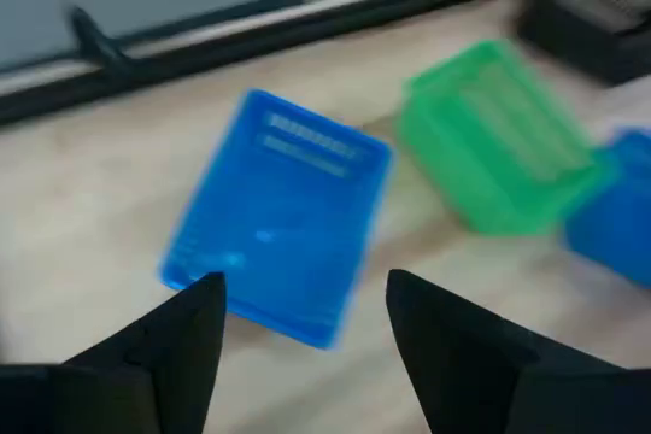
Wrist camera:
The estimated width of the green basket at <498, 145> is one hundred fifty-four millimetres.
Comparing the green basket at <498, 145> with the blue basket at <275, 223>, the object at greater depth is the green basket.
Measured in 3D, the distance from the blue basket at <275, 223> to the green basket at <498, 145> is two hundred thirty-two millimetres.
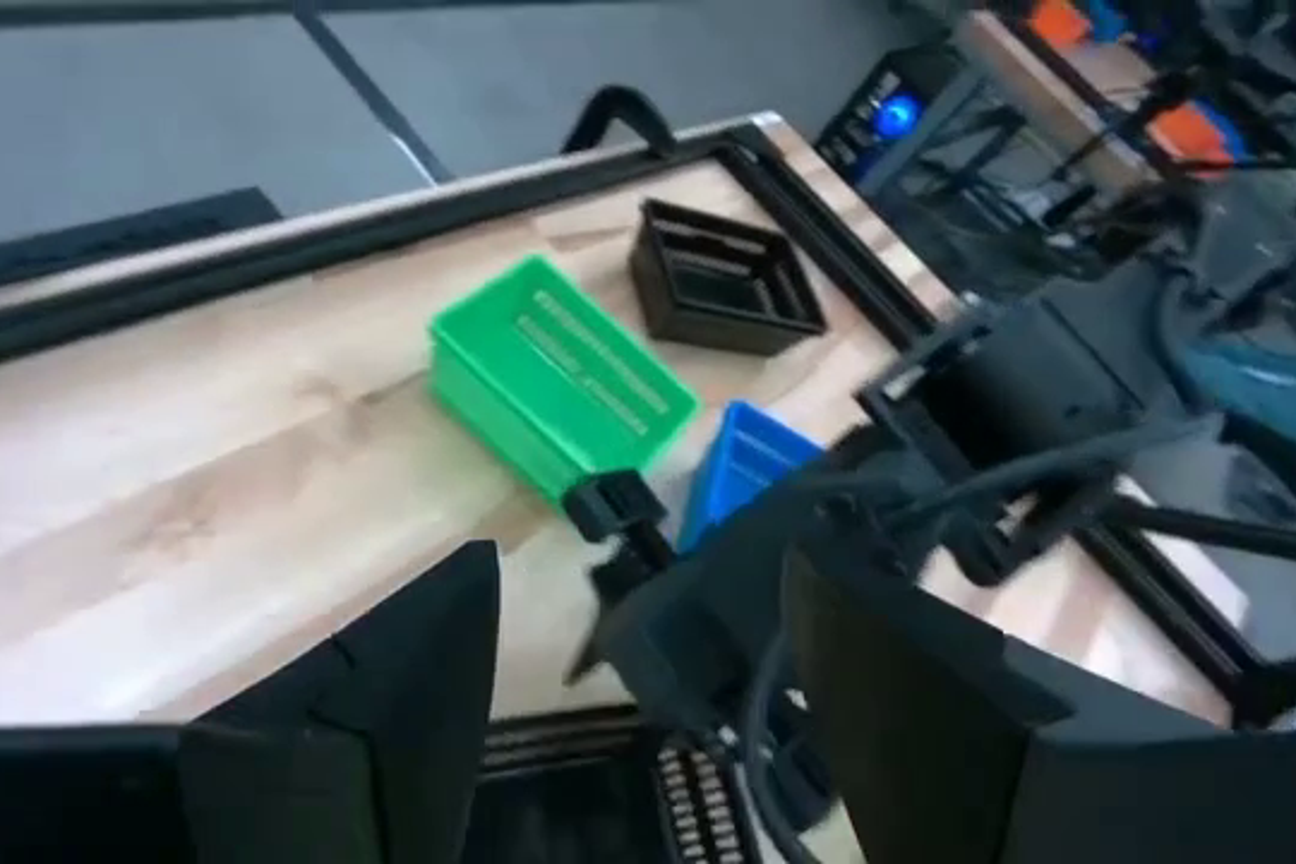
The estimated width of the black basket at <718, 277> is one hundred sixty-seven millimetres.
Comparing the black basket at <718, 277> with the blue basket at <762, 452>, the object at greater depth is the black basket.
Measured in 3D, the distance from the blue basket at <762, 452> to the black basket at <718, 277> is two hundred thirteen millimetres.
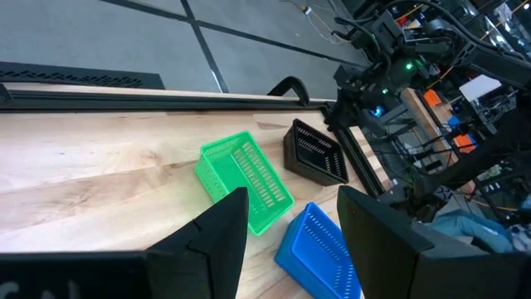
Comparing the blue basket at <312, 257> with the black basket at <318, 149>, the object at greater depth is the black basket.
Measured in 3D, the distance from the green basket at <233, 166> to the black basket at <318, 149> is two hundred fifty-six millimetres.
